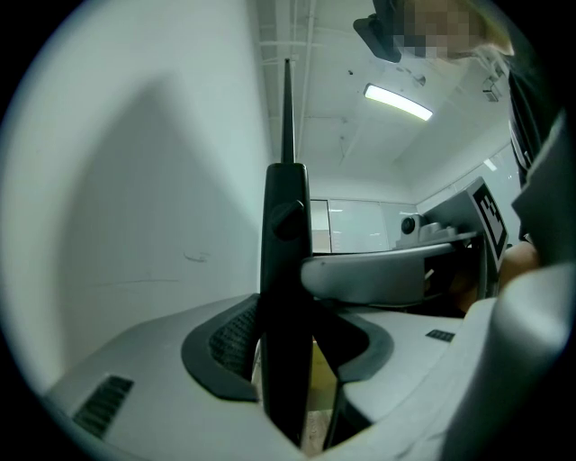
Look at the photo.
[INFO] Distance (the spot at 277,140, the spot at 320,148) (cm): 82.0
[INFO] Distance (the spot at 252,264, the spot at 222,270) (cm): 47.9
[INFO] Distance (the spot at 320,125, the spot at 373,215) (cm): 177.4
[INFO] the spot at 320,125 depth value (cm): 183.7
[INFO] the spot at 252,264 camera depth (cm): 98.7
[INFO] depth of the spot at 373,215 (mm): 2208
